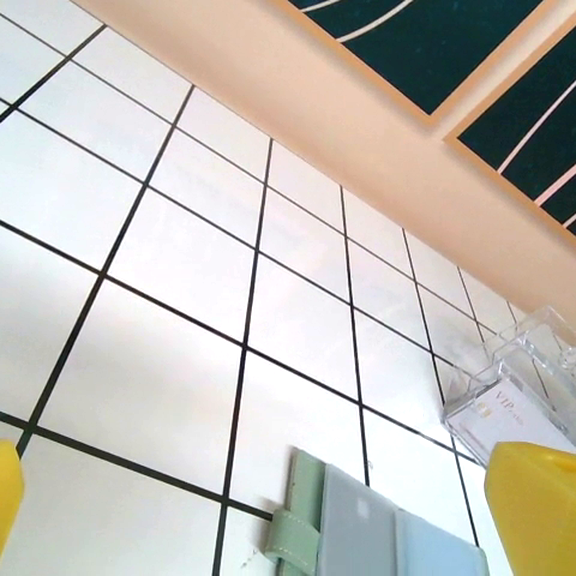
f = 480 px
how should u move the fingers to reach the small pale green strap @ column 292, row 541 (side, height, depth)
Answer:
Move the gripper 20 mm to the right, 139 mm down and 82 mm forward.
